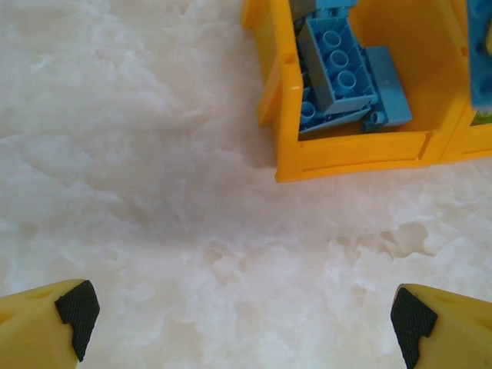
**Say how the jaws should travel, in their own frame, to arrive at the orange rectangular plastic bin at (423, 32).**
12.3 centimeters right, 7.7 centimeters up and 16.3 centimeters forward

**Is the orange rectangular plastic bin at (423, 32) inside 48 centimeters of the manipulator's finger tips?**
yes

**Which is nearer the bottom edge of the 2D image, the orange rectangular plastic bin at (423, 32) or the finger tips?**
the finger tips

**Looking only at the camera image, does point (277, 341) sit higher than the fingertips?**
no

